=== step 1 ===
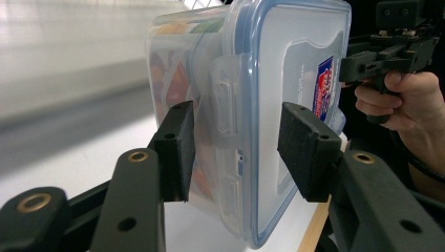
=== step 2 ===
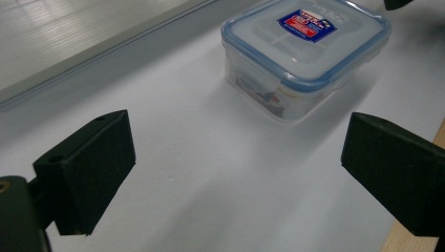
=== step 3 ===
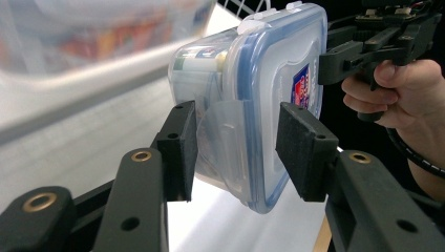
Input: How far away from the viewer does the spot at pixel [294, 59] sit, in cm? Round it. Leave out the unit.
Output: 13
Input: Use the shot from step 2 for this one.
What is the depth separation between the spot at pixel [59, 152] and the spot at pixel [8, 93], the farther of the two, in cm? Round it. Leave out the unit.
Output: 12
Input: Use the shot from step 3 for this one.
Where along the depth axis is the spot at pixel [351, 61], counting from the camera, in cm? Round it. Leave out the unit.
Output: 17
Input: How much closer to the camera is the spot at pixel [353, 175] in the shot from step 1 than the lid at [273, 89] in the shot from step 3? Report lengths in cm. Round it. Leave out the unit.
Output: 5
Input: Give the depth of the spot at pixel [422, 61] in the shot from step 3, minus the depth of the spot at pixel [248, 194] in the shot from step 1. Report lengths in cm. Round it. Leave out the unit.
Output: 8
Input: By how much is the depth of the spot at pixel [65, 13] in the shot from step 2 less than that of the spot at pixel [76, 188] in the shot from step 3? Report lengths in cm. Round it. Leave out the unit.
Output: 4
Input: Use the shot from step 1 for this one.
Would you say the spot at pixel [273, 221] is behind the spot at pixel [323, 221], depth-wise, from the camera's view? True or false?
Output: false
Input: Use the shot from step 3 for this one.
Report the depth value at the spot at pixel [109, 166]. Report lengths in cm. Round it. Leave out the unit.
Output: 31
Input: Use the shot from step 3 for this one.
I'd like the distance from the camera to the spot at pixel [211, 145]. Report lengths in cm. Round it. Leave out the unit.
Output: 13
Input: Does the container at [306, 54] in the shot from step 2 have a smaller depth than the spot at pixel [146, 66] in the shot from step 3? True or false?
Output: true
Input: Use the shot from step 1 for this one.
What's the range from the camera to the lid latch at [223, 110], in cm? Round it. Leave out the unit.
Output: 11
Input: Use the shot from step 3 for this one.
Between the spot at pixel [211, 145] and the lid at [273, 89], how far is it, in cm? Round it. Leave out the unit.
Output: 4
